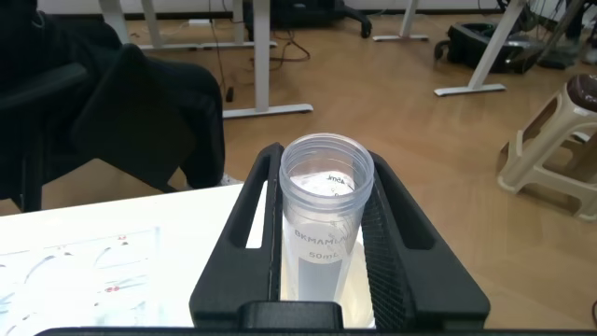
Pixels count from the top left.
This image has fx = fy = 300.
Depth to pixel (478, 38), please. ~2.12 m
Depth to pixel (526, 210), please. ~1.32 m
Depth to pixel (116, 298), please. ~0.24 m
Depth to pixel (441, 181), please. ~1.42 m
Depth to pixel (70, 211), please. ~0.30 m
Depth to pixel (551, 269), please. ~1.12 m
